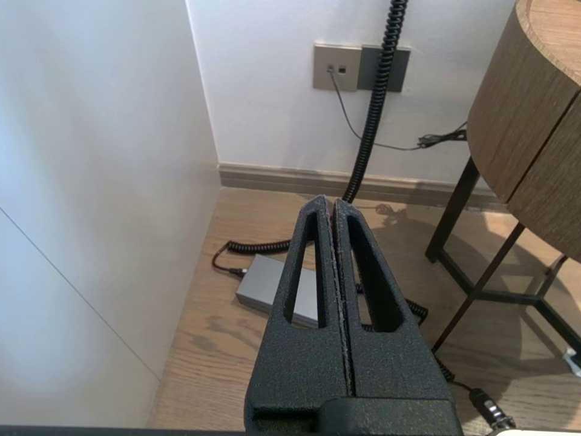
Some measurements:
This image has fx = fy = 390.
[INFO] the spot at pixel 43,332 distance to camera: 0.468m
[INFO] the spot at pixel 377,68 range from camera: 0.836m
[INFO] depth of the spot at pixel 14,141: 0.403m
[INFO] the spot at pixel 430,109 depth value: 0.932m
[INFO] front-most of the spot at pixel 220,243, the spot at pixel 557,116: The spot at pixel 557,116
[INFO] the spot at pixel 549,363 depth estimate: 0.863m
